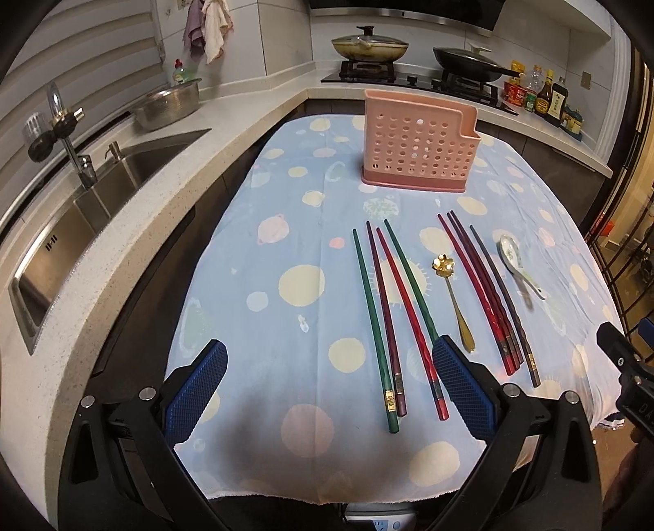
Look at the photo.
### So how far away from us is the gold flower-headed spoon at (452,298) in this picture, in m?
about 0.254 metres

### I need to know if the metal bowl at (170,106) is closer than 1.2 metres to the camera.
yep

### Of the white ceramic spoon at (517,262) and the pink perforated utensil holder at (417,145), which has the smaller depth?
the white ceramic spoon

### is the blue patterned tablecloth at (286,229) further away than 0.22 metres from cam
yep

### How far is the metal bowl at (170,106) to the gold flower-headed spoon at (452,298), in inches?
about 34.4 inches

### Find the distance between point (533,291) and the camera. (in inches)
about 9.8 inches

